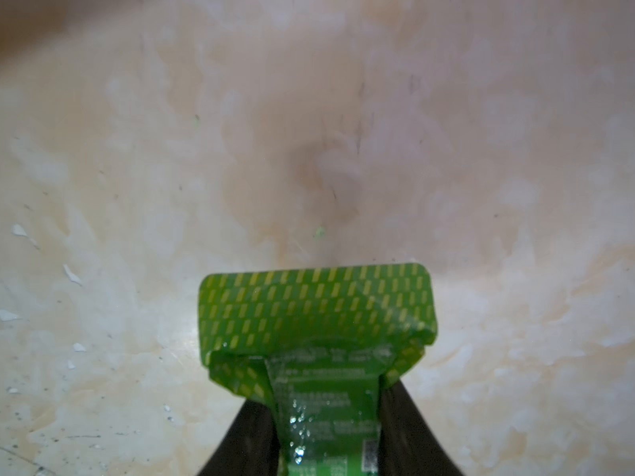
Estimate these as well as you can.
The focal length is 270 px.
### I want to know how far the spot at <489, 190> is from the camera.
12 cm from the camera.

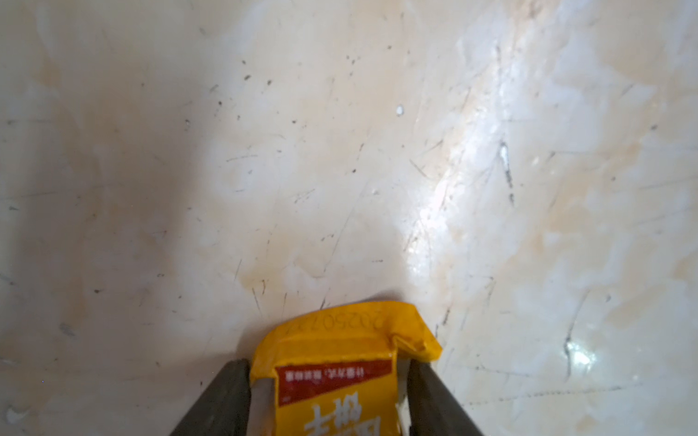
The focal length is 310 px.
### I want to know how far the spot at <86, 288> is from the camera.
8 cm from the camera.

